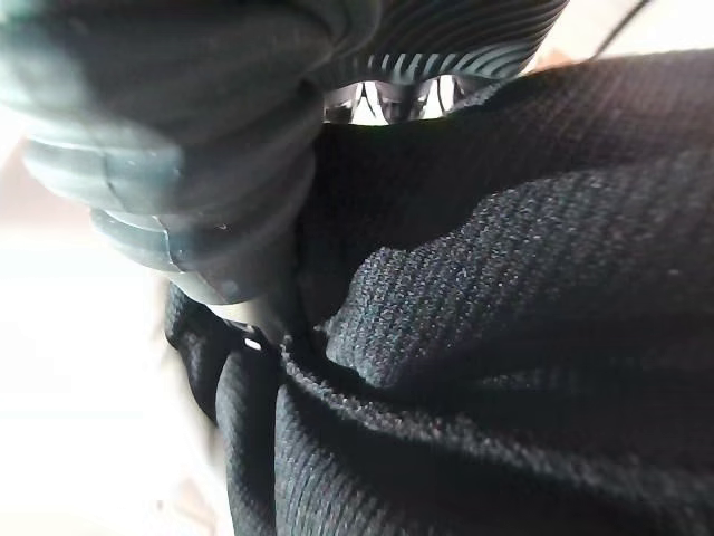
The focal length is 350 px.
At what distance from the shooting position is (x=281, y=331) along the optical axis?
7.5 centimetres

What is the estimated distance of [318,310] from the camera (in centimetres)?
6.5

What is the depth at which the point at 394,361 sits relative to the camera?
5.6cm

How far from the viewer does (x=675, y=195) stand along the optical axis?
0.042 m

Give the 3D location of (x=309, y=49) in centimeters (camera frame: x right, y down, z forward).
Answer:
(-0.5, -3.7, 5.6)

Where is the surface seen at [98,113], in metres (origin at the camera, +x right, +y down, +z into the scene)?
(-0.033, -0.024, 0.049)

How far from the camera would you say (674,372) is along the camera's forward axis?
3.9cm

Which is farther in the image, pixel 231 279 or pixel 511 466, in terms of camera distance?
pixel 231 279

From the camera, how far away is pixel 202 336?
88 mm

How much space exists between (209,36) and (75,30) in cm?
1.6

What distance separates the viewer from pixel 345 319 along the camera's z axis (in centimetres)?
6.1

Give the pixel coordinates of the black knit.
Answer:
[503, 367]

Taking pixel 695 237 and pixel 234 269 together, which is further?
pixel 234 269

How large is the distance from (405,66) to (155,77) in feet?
0.180

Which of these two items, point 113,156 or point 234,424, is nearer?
point 113,156

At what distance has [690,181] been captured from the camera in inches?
1.62

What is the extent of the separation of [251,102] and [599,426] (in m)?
0.064
